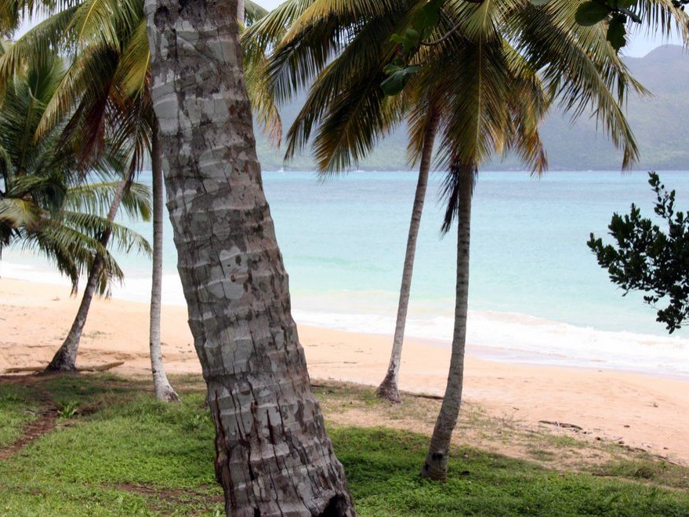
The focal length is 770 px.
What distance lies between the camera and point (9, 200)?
12.1m

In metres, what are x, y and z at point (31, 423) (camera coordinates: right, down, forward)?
(-4.22, 2.22, 10.37)

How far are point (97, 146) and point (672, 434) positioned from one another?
10266mm

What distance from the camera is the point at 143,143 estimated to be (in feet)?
38.3

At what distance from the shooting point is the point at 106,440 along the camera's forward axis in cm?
939

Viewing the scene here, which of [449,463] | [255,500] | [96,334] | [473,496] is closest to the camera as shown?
[255,500]

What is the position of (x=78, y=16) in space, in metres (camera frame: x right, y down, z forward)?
(-3.41, -3.10, 9.85)

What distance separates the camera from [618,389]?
16.3 metres

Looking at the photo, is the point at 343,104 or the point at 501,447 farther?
the point at 501,447

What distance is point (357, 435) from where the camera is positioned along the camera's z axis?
404 inches

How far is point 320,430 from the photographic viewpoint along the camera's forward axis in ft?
8.08

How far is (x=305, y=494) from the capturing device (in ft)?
7.67

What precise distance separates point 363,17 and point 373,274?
105ft

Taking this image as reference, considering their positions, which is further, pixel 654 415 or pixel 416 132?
pixel 654 415

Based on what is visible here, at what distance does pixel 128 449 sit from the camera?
9052 mm

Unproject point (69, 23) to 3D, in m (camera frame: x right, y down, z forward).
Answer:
(-3.81, -3.26, 10.64)

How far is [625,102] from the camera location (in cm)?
797

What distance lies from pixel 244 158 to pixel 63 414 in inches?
378

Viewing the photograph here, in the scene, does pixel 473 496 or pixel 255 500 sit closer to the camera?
pixel 255 500

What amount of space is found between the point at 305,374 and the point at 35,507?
4165mm

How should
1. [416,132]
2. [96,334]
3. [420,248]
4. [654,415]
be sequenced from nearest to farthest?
[416,132] < [654,415] < [96,334] < [420,248]

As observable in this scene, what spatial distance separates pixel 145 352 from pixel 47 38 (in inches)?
355

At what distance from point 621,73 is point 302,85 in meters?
3.48
